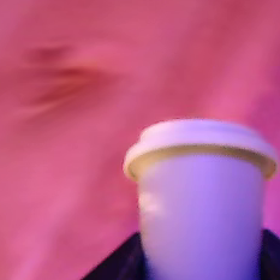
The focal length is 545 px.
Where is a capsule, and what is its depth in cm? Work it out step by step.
Position in the image: (202, 221)
Edges: (140, 224), (262, 224)
Apparent size = 262 - 140 = 122 px
Physical size ≈ 2.8 cm
Depth = focal length · physical size / apparent size = 545 · 2.8 / 122 = 12.5 cm
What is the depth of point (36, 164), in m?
0.287
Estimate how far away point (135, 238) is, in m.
0.127
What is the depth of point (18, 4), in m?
0.365
